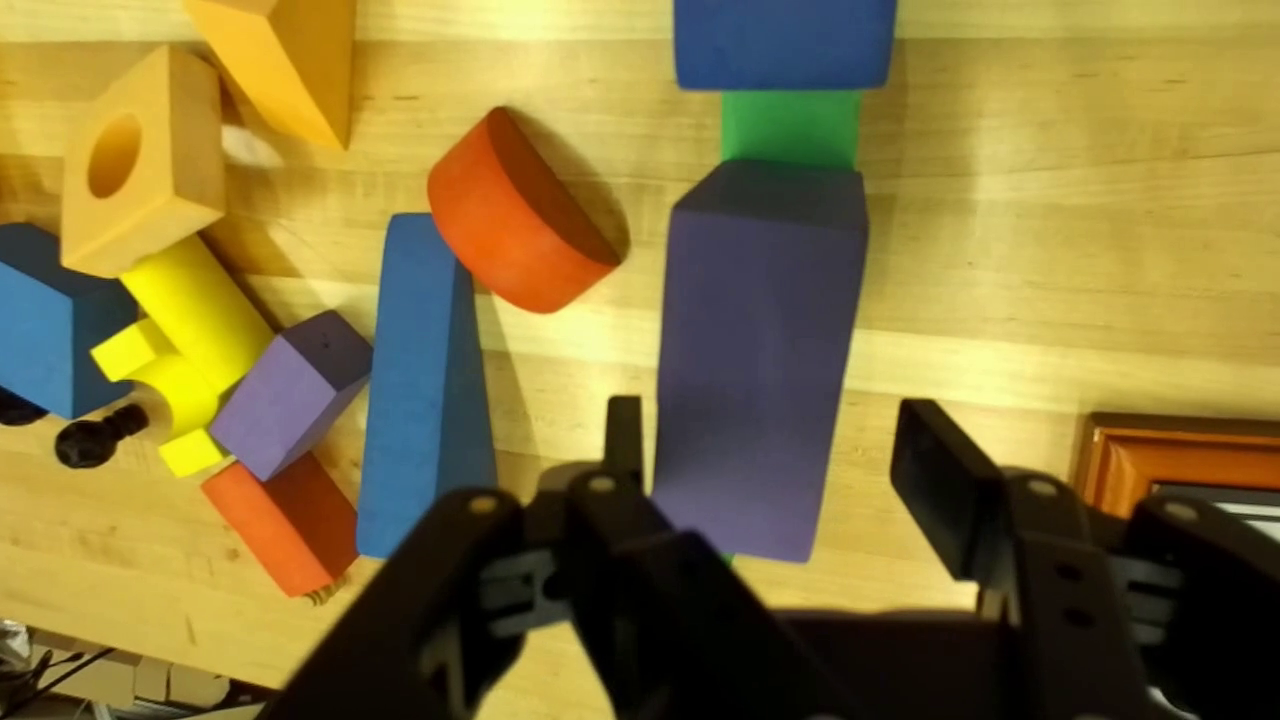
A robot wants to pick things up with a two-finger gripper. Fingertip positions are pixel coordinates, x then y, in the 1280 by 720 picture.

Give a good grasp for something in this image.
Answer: [[447, 264], [605, 152]]

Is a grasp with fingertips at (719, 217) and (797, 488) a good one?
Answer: No

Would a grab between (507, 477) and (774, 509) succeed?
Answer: No

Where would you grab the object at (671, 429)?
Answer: [[642, 330], [892, 361]]

